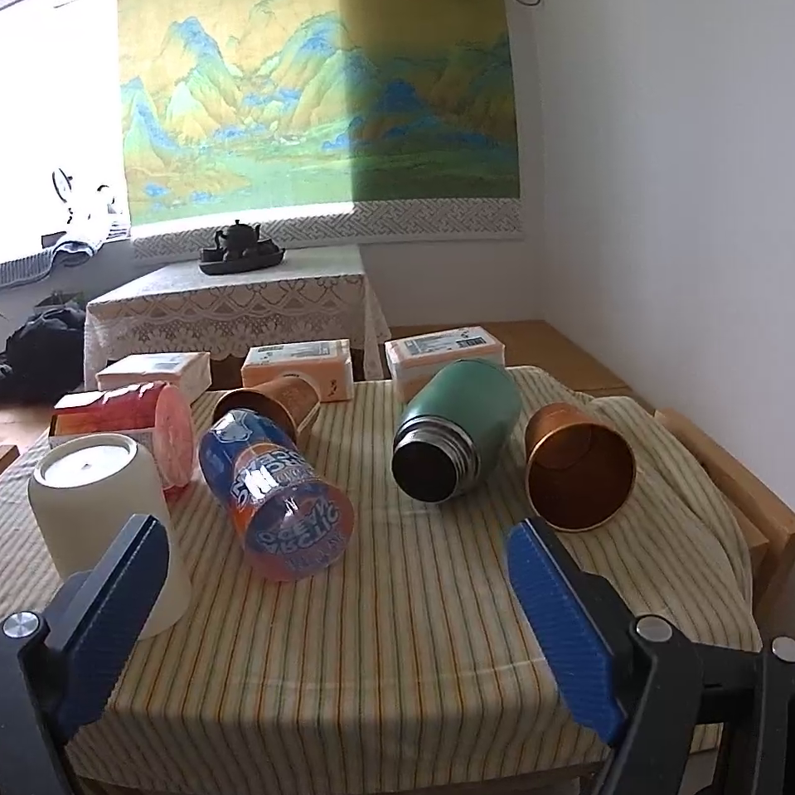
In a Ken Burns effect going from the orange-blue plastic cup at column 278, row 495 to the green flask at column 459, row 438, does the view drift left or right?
right
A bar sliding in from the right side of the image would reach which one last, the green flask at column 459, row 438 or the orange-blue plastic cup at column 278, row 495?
the orange-blue plastic cup
